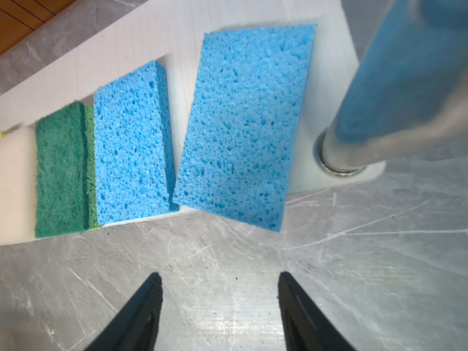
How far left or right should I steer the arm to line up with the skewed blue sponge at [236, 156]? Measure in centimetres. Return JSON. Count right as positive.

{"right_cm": 1.0}

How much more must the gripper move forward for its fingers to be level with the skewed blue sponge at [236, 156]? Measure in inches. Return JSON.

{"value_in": 2.5}

